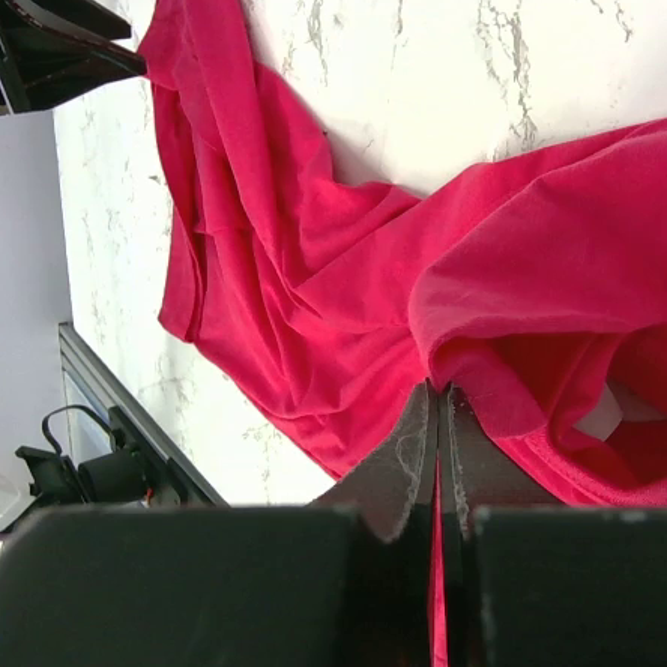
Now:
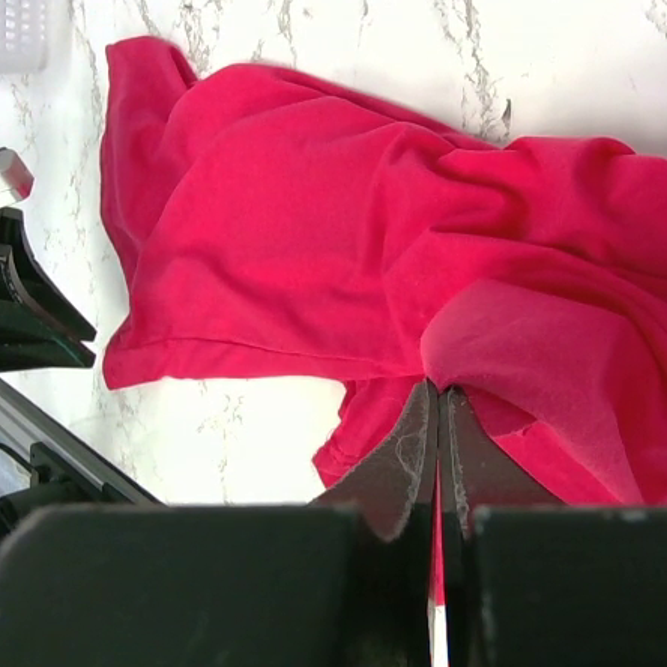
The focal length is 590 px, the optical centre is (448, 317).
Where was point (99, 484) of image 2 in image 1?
[165, 457]
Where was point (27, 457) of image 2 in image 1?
[107, 420]
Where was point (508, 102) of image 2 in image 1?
hidden
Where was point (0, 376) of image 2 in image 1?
[82, 336]
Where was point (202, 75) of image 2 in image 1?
hidden
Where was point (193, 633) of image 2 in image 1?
on the gripper
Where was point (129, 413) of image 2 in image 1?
[186, 403]
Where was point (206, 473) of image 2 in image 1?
[252, 478]
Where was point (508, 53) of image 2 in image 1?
[561, 107]
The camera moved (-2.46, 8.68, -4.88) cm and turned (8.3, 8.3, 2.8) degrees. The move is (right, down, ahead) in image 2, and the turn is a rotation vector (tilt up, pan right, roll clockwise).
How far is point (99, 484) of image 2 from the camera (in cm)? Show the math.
Same point in image 1: (165, 457)
Lens distortion: small
Corrected for the turn = (165, 457) rotated by (-8.3, -8.3, -2.8) degrees = (43, 587)
Shift in y = 587 - 484 = 103 px
Pixels from centre = 587 - 317 = 270 px
Depth = (focal length · move down - pixels from centre · move ahead) / shift = (590 · 8.68 - 270 · (-4.88)) / 103 = (5121.2 - (-1317.6)) / 103 = 6438.8 / 103 = 62.5 cm
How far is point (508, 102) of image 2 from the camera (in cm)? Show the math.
Same point in image 1: hidden, so can't triangulate
Depth by eye ≈ 31.2 cm
